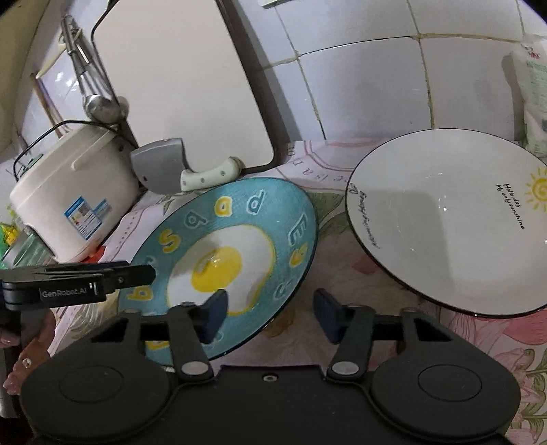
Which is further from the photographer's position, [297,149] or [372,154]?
[297,149]

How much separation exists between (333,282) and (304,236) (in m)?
0.040

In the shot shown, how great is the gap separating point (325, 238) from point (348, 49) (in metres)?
0.227

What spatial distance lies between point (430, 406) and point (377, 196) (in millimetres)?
180

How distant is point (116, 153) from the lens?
0.417 m

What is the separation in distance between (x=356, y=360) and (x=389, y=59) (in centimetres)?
30.9

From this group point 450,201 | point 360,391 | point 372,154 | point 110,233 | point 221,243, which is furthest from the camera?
point 110,233

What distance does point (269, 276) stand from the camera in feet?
0.649

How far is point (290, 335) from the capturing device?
0.529 feet

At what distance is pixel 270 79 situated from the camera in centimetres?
29.6

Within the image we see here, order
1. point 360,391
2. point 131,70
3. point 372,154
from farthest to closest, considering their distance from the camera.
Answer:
point 131,70
point 372,154
point 360,391

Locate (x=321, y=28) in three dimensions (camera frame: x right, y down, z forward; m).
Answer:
(0.061, -0.244, 0.218)

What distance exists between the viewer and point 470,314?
0.088 m

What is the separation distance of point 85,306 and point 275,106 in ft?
1.301

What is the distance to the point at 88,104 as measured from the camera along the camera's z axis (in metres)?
0.325

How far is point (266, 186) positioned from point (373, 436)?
23.7cm

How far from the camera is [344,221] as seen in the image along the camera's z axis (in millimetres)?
214

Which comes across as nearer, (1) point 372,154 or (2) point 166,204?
(1) point 372,154

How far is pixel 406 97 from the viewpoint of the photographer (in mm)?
243

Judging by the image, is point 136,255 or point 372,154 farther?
point 136,255

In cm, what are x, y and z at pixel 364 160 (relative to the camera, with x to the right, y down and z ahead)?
(8.5, -6.9, 21.0)

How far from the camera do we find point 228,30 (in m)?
0.224

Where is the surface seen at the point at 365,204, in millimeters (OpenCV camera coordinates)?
(74, -26, 185)
